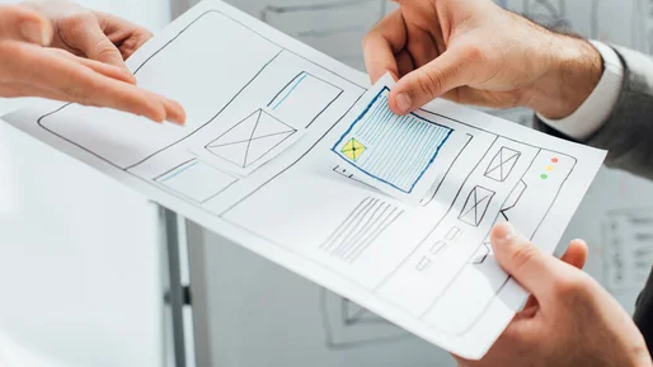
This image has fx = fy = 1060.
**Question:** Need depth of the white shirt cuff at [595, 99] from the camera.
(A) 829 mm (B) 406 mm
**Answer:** (A)

